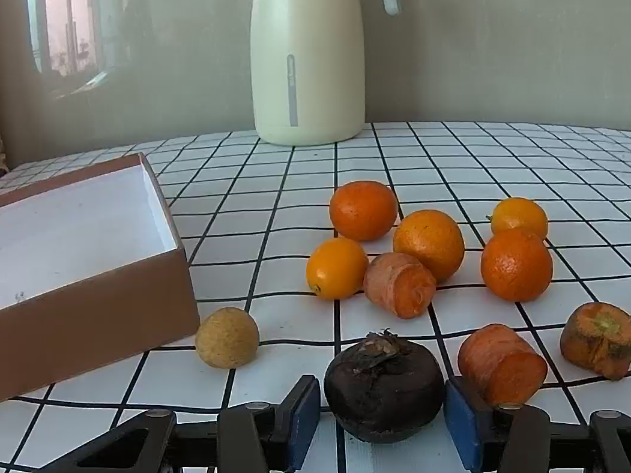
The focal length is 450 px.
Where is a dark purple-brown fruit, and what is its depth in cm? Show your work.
Pixel: (383, 388)
Edge pixels: (336, 420), (433, 356)
Size in pixels = √((433 − 336)² + (420 − 356)²) = 116 px
True size ≈ 4.1 cm
Depth = focal length × true size / size in pixels = 450 × 4.1 / 116 = 15.9 cm
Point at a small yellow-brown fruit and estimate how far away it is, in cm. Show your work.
Pixel: (226, 337)
Edge pixels: (226, 307), (226, 369)
Size in pixels = 369 − 307 = 62 px
True size ≈ 2.6 cm
Depth = focal length × true size / size in pixels = 450 × 2.6 / 62 = 18.9 cm
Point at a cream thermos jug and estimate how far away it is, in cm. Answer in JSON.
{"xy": [310, 37], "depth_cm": 41.4}
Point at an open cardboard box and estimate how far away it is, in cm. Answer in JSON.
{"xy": [83, 326], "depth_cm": 16.7}
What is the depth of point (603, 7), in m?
0.53
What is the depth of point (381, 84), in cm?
57.3
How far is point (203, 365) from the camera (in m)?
0.19
